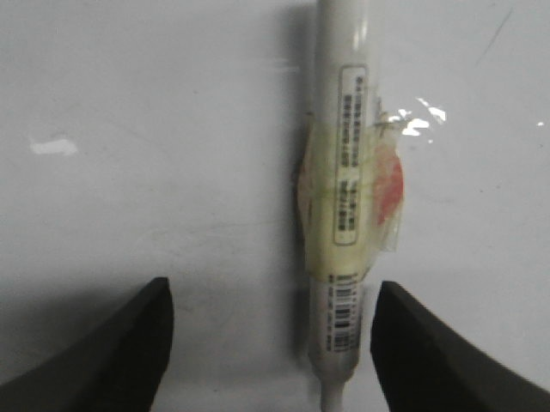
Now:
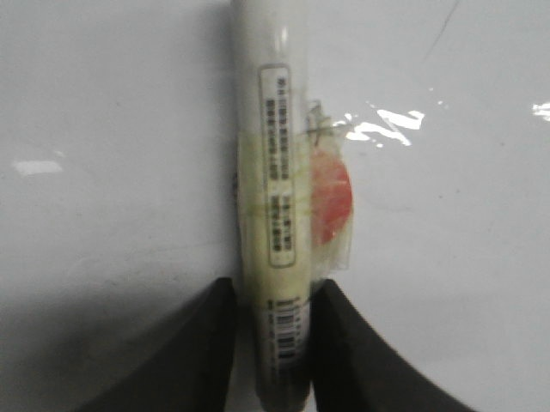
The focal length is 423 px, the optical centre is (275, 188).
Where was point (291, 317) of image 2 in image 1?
[349, 290]
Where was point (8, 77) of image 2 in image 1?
[98, 61]
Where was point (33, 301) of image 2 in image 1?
[104, 266]
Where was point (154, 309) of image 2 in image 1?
[212, 280]
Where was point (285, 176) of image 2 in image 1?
[355, 164]
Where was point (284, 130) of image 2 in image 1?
[357, 123]
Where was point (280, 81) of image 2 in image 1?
[359, 79]
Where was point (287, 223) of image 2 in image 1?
[352, 206]
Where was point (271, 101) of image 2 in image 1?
[349, 97]
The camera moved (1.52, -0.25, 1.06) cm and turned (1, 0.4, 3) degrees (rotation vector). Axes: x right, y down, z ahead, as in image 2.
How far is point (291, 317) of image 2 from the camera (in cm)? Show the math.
Same point in image 1: (349, 290)
Lens distortion: small
Without the rotation = (349, 290) rotated by (-1, -0.4, -3) degrees = (352, 294)
Shift in x = 352 - 291 = 61 px
Pixels from centre = 352 - 275 = 77 px
Depth = (focal length · move right - pixels from centre · move ahead) / shift = (423 · 1.52 - 77 · 1.06) / 61 = (642.96 - 81.62) / 61 = 561.34 / 61 = 9.2 cm
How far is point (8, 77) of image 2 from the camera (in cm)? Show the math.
Same point in image 1: (98, 61)
Lens distortion: small
Without the rotation = (98, 61) rotated by (-1, -0.4, -3) degrees = (89, 78)
Shift in x = 89 - 8 = 81 px
Pixels from centre = 89 - 275 = -186 px
Depth = (focal length · move right - pixels from centre · move ahead) / shift = (423 · 1.52 - (-186) · 1.06) / 81 = (642.96 - (-197.16)) / 81 = 840.12 / 81 = 10.4 cm
